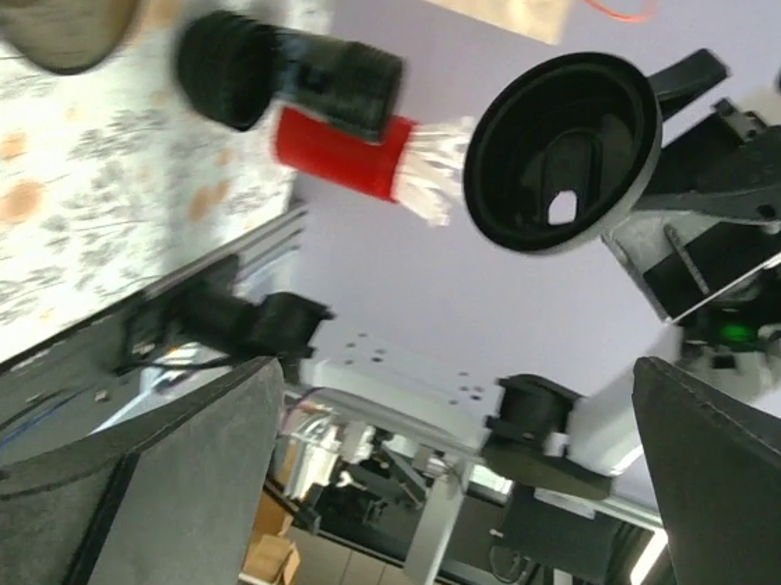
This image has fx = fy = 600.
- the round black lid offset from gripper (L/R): Right 0.045 metres.
